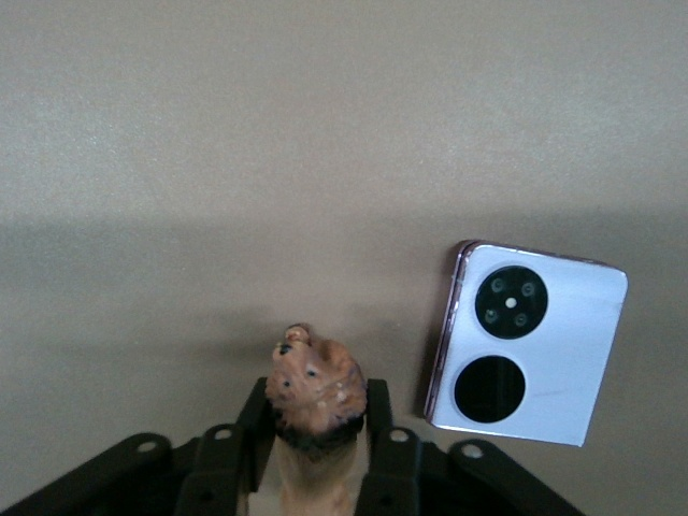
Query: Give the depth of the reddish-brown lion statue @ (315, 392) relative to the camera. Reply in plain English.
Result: The reddish-brown lion statue @ (315, 392) lies at roughly 12.3 cm from the camera.
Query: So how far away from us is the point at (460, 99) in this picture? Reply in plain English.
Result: From the viewpoint of this photo, the point at (460, 99) is 17.5 cm away.
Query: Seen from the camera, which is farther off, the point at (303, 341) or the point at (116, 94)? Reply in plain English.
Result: Ranking the point at (303, 341) and the point at (116, 94) by depth, the farther comes out as the point at (116, 94).
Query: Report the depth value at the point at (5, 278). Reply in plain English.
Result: The point at (5, 278) sits 17.7 cm from the camera.
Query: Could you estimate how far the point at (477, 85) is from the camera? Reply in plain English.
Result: The camera is separated from the point at (477, 85) by 17.5 cm.
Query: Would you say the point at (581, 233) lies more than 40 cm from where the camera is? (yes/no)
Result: No.
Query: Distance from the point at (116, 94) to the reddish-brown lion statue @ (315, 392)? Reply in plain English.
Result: The direct distance between the reddish-brown lion statue @ (315, 392) and the point at (116, 94) works out to 14.4 cm.
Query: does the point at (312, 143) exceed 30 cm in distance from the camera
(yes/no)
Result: No.
